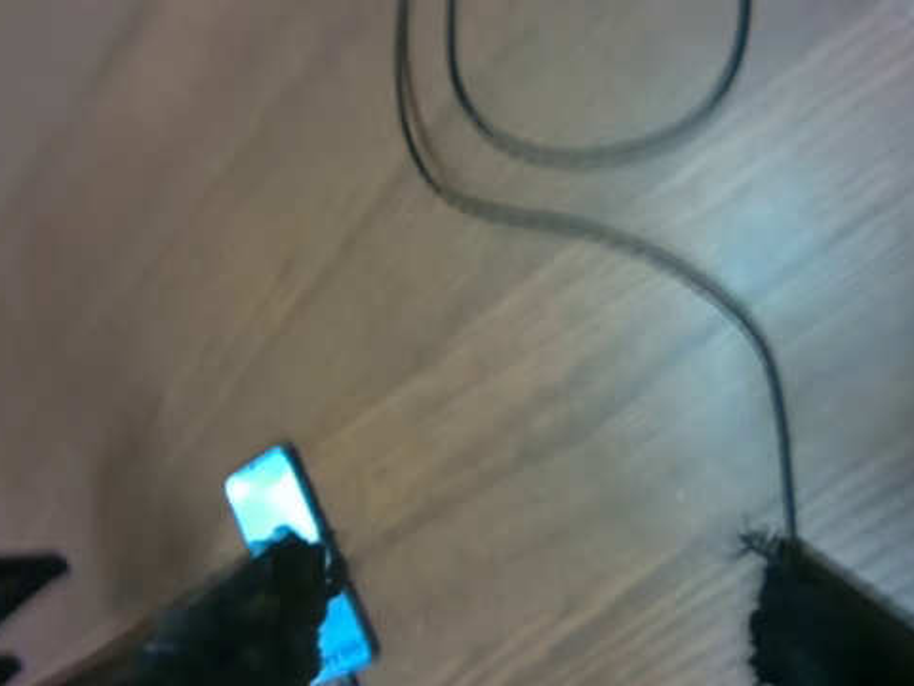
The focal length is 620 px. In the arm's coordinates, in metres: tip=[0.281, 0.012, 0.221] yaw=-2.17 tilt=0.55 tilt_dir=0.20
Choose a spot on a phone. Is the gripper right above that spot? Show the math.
Phone: pixel (269, 488)
Spot straight below the gripper: (737, 386)
Offset right in the image ≈ -0.316 m
Offset up in the image ≈ -0.091 m
Image right, in the arm's axes = (cos(yaw), sin(yaw)) = (cos(-2.17), sin(-2.17)) = (-0.564, -0.826)
Image up, in the arm's axes = (-sin(yaw), cos(yaw)) = (0.826, -0.564)
Move = offset right * image right + offset up * image up = -0.316 * (-0.564, -0.826) + (-0.091) * (0.826, -0.564) = (0.103, 0.312) m
New position = tip + move = (0.281, 0.012) + (0.103, 0.312) = (0.384, 0.324) m
Length of the move = sqrt(0.103^2 + 0.312^2) = 0.329 m
Lined up (within 0.02 m)? 0.329 >= 0.02, so no
